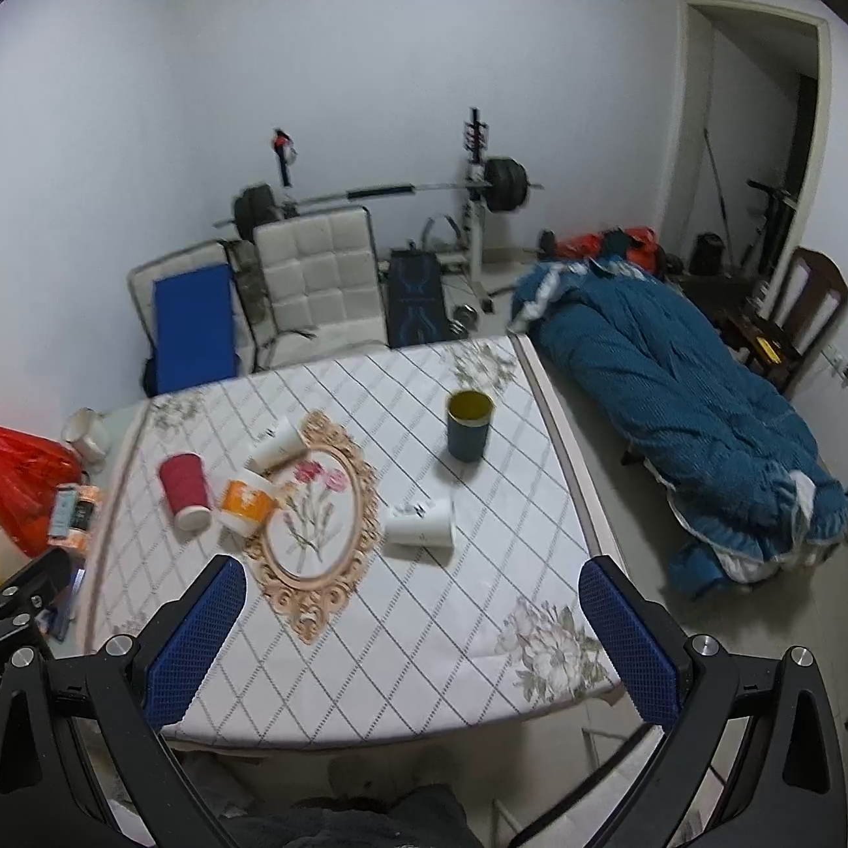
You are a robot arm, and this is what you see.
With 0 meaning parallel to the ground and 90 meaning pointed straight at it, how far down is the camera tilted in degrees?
50°
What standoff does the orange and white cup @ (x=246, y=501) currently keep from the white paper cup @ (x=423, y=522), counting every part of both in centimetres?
17.4 cm
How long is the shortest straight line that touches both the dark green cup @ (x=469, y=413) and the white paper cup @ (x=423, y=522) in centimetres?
10.6 cm
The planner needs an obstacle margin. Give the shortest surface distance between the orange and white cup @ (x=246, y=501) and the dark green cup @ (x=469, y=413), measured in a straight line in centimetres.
27.4 cm
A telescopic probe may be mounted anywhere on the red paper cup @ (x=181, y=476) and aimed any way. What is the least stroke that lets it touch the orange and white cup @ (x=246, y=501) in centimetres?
3.6 cm
